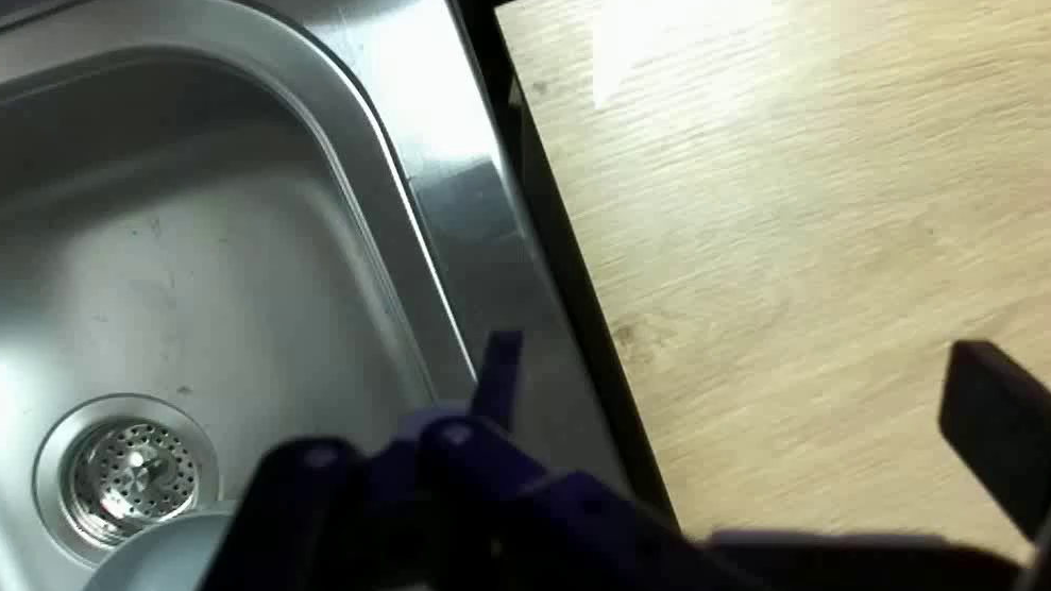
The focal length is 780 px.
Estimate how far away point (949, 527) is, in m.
0.379
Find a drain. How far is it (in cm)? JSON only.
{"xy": [125, 472], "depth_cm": 50.5}
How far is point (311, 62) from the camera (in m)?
0.365
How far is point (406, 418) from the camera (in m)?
0.510
